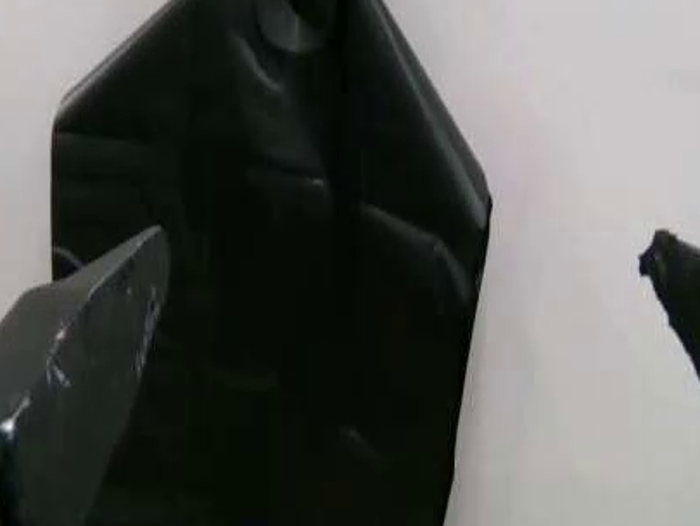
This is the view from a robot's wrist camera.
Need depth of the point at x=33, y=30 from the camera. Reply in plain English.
About 43 cm from the camera.
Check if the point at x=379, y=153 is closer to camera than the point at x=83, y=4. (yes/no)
Yes.
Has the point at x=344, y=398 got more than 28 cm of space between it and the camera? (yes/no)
Yes.
